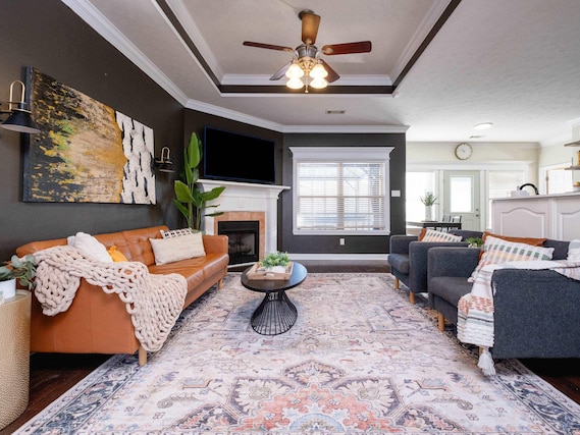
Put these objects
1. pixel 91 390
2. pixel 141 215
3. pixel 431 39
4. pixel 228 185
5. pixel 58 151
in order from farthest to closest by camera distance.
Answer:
pixel 228 185 → pixel 141 215 → pixel 431 39 → pixel 58 151 → pixel 91 390

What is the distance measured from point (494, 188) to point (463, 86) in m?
4.17

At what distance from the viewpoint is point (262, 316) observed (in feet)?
7.93

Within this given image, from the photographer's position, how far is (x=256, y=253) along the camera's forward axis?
488 centimetres

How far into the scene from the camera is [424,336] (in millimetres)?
2054

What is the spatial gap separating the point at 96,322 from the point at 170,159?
258 centimetres

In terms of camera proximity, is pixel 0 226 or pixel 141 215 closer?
pixel 0 226

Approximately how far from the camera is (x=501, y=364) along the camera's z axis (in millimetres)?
1667

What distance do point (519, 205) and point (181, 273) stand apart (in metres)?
3.18

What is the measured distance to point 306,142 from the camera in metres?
5.30

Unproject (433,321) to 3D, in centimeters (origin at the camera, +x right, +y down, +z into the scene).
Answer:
(129, 93, 233)

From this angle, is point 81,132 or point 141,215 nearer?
point 81,132

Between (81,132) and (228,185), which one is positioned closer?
(81,132)

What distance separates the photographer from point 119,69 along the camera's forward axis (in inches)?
110

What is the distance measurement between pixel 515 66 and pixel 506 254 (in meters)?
2.45

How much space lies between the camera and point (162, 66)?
10.6ft

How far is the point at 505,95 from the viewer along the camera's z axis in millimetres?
3723

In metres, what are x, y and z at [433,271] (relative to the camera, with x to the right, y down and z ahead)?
(1.27, 0.47, 2.29)

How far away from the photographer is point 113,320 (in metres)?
1.66

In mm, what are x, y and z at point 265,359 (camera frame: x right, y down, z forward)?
(-158, 947, 1795)

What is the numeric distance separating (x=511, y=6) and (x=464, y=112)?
104 inches

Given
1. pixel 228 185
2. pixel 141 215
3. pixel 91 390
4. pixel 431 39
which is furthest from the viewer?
pixel 228 185

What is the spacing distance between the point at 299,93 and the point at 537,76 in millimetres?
3016
